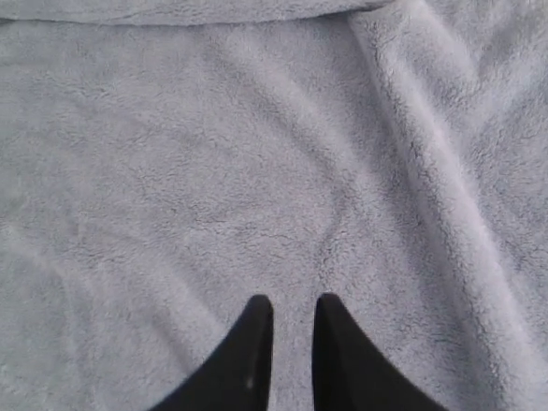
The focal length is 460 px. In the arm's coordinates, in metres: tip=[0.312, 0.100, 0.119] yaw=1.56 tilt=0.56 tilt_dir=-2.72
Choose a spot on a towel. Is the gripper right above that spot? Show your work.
Towel: pixel (387, 154)
Where the gripper would land: (350, 302)
Error right in the picture ≈ 0.019 m
Error up in the picture ≈ 0.076 m
Picture right, in the arm's axes = (cos(yaw), sin(yaw)) = (cos(1.56), sin(1.56)) = (0.011, 1.000)
Picture up, in the arm's axes = (-sin(yaw), cos(yaw)) = (-1.000, 0.011)
Move = error right × picture right + error up × picture up = 0.019 × (0.011, 1.000) + 0.076 × (-1.000, 0.011) = (-0.076, 0.020) m
New position = tip + move = (0.312, 0.100) + (-0.076, 0.020) = (0.236, 0.120) m
Distance to move = √((-0.076)² + 0.020²) = 0.079 m
Lined up (within 0.02 m)? 0.079 ≥ 0.02, so no
